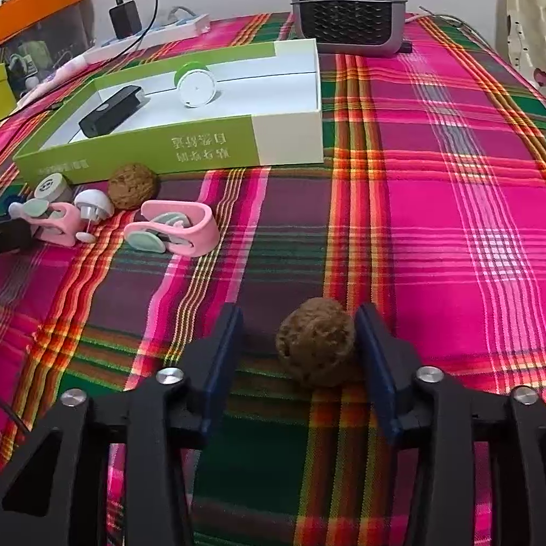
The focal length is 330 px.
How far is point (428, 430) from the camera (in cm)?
6.3
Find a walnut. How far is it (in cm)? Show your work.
Location: (316, 346)
Endpoints: (275, 347), (355, 338)
Size in pixels = sqrt((355 - 275)^2 + (347 - 338)^2) = 81 px
True size: about 2.7 cm
Distance from the camera = focal length * true size / size in pixels = 330 * 2.7 / 81 = 11.0 cm
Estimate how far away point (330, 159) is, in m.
0.20
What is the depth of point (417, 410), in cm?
6.9
